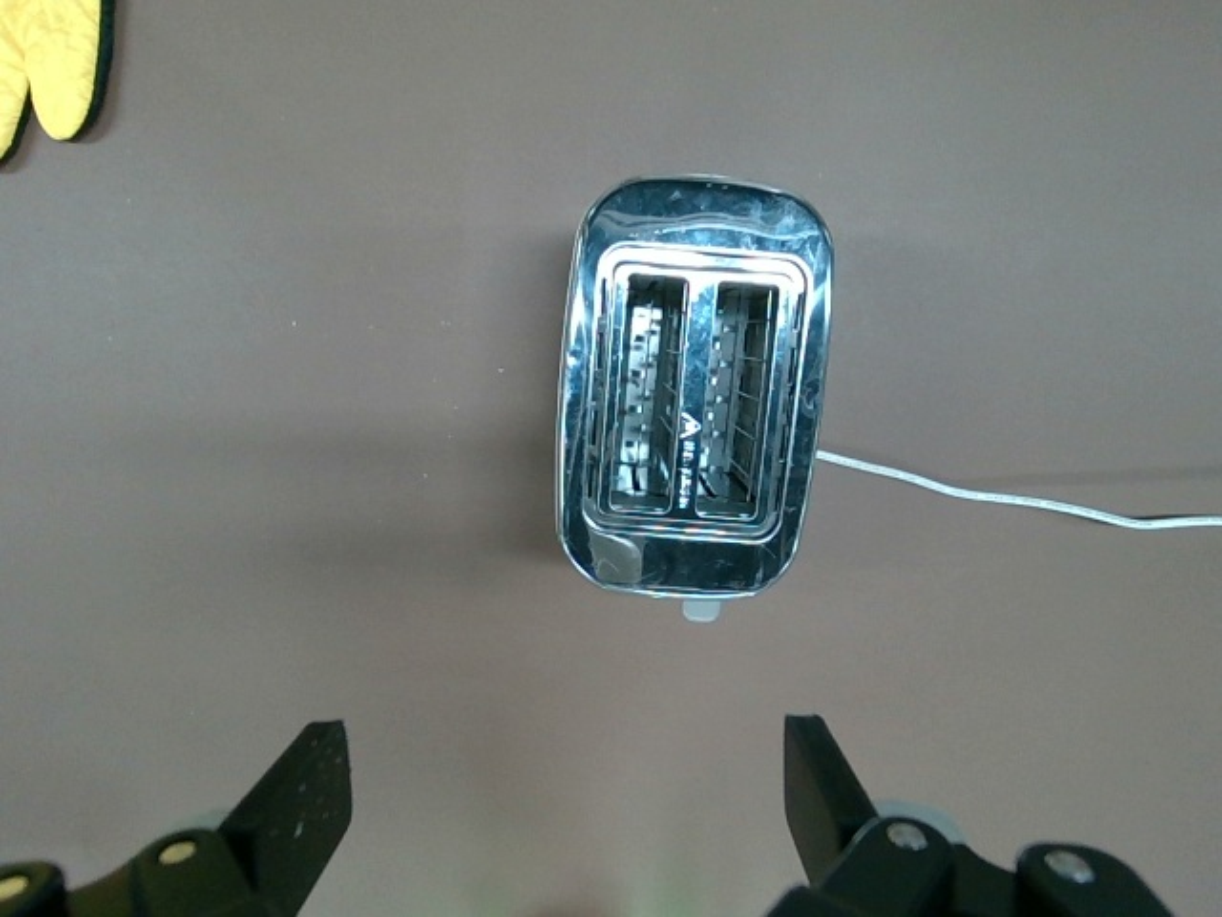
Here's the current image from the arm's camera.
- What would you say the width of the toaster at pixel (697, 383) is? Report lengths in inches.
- For the toaster at pixel (697, 383), the width is 6.1 in.
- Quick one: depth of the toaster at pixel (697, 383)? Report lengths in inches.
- The estimated depth of the toaster at pixel (697, 383) from the camera is 17.0 in.
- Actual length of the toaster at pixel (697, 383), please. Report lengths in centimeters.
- Lengthwise, the toaster at pixel (697, 383) comes in at around 24.3 cm.
